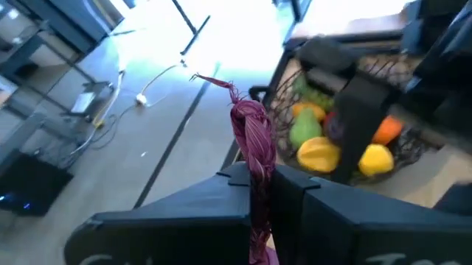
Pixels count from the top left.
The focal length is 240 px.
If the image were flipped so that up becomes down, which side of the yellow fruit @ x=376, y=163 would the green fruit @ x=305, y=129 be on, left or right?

left

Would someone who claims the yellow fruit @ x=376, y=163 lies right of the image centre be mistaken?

no

